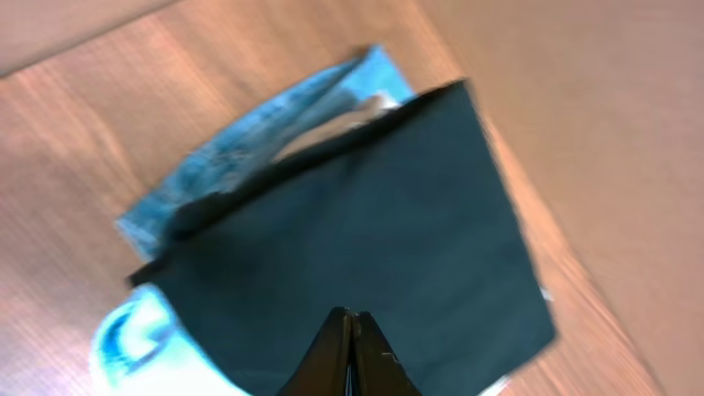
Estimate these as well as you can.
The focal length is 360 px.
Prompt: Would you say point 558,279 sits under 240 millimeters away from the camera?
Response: No.

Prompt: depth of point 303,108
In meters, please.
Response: 0.351

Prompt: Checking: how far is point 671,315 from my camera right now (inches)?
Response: 18.7

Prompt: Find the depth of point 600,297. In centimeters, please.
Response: 54.3

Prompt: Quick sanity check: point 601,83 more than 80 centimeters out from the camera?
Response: No.

